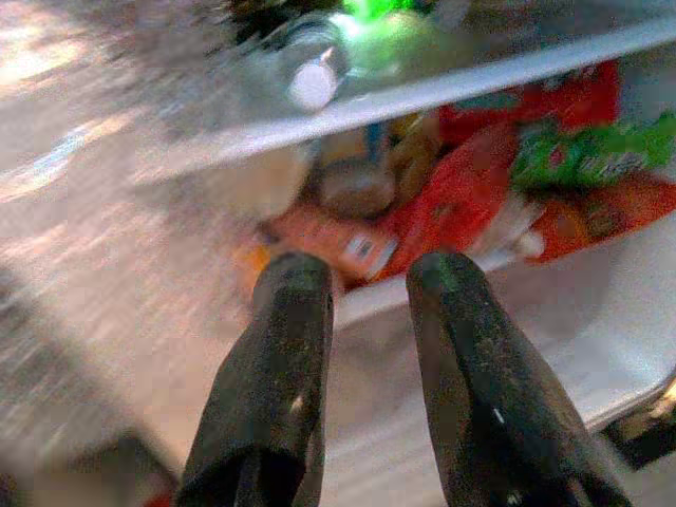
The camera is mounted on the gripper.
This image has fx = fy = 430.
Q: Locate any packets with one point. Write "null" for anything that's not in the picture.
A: (x=454, y=202)
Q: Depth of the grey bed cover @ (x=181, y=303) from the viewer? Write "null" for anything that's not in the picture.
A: null
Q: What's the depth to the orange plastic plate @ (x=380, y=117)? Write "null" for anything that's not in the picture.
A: null
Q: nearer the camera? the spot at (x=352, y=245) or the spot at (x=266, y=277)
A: the spot at (x=266, y=277)
